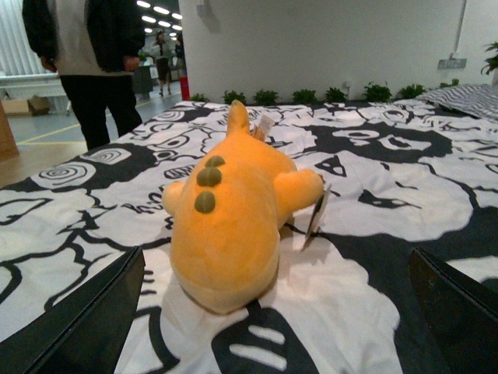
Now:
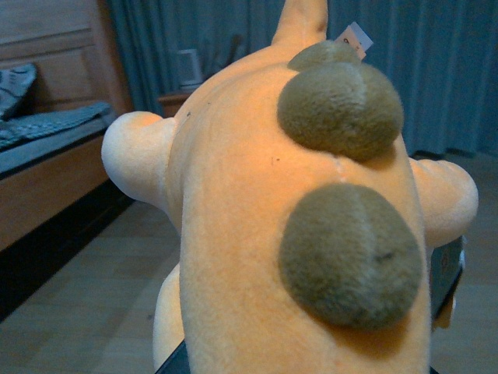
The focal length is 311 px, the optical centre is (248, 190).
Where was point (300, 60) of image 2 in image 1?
moved
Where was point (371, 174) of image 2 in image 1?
moved
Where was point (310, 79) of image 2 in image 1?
moved
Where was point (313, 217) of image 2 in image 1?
moved
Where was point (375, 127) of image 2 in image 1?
moved
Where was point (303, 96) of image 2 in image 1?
moved
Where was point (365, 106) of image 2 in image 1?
moved
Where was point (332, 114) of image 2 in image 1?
moved
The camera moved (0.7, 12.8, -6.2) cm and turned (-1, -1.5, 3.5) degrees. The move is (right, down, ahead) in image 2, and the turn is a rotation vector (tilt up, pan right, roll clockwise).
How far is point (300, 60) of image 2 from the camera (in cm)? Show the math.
Match in image 1: it moved, so can't triangulate
Depth ≈ 7.8 cm
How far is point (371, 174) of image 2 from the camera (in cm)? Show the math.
Match in image 1: it moved, so can't triangulate
Depth ≈ 6.0 cm
